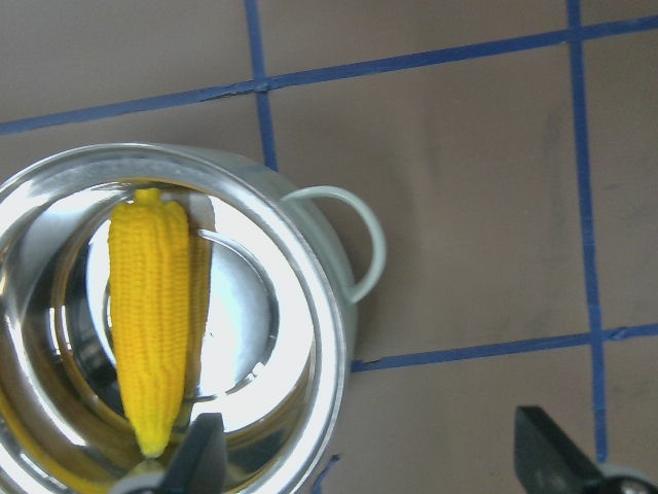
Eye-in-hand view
Taken left-right from the claw, the pot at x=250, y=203 is located 0.056 m to the left.
Going by the hand-eye camera, the hand must shift toward the pot up.
The along-axis distance from the fingertips to the pot works out to 0.105 m.
